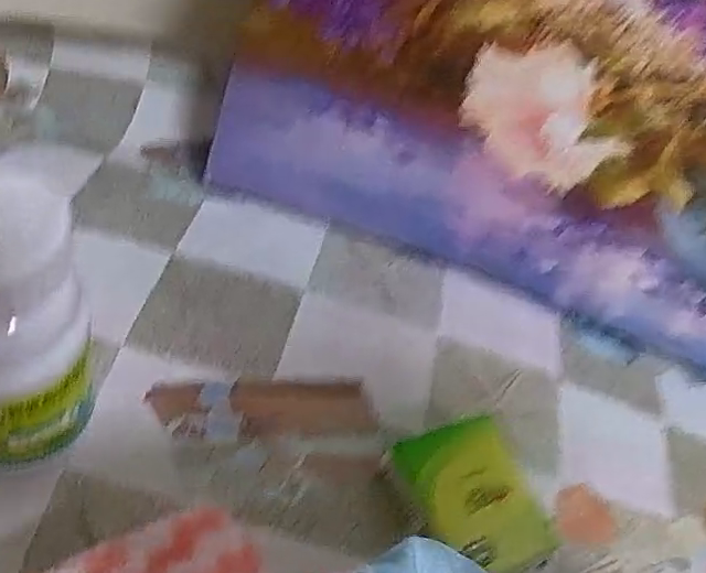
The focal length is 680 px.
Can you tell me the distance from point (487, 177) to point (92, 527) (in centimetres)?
24.8

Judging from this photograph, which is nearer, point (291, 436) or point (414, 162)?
point (291, 436)

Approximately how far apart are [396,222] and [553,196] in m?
0.083

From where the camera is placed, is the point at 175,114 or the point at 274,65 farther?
the point at 175,114

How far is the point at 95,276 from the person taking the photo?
0.303 metres

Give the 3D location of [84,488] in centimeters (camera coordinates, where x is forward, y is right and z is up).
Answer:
(22.8, -10.0, -7.0)

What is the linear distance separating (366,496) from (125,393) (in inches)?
4.19

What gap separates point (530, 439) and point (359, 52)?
0.204 metres

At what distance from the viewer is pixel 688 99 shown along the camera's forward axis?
311mm

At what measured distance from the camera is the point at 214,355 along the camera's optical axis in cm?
28.7

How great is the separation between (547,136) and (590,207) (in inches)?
1.76

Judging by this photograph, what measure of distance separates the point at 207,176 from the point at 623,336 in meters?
0.249

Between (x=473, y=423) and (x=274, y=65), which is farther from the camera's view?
(x=274, y=65)

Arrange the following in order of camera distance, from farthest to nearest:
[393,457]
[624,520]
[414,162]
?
[414,162] → [624,520] → [393,457]

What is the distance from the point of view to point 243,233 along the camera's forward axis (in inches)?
13.63

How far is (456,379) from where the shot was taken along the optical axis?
0.312 m

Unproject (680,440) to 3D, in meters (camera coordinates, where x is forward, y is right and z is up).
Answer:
(0.329, 0.177, -0.074)

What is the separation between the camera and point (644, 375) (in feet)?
1.167

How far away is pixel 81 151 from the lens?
369 mm

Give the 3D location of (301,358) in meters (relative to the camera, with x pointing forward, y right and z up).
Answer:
(0.297, -0.023, -0.032)

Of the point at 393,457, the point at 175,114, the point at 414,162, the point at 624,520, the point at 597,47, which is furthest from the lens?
the point at 175,114

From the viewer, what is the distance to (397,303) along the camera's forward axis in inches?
13.27

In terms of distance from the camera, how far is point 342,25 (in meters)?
0.319
